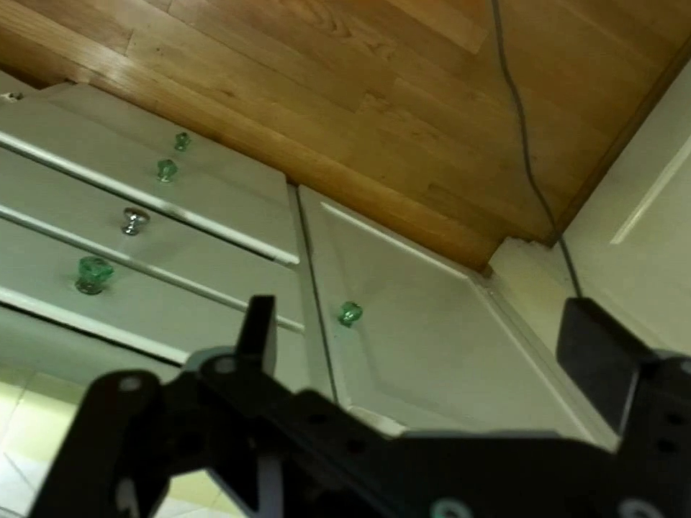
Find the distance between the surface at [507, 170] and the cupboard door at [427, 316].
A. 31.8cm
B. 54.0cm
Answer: B. 54.0cm
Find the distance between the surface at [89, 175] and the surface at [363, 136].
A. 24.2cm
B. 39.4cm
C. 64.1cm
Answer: C. 64.1cm
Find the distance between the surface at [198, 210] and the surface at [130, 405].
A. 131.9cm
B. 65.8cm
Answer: B. 65.8cm
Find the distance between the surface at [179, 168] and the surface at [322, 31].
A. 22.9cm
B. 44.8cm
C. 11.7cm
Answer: B. 44.8cm
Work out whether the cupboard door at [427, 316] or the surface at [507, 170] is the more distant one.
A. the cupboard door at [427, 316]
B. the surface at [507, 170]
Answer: B. the surface at [507, 170]
